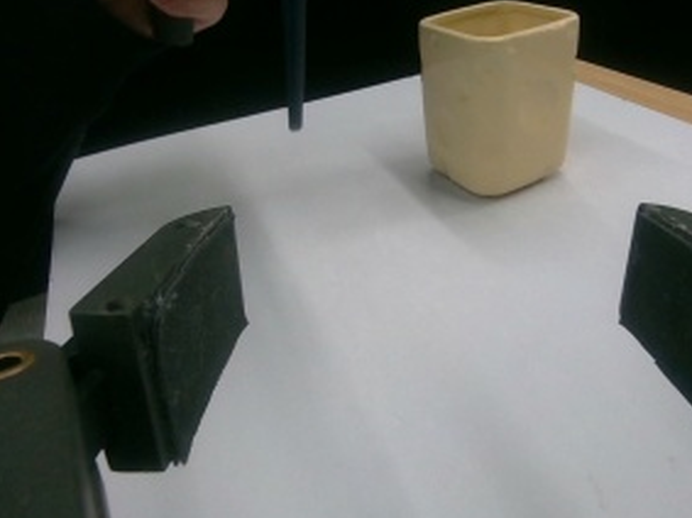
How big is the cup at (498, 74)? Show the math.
Physical size ~ 14.0 cm
Edge pixels: (498, 1), (498, 194)
Apparent size = 194 - 1 = 193 px
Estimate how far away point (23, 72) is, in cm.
32.5
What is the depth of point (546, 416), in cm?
22.7
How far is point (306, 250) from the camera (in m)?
0.349
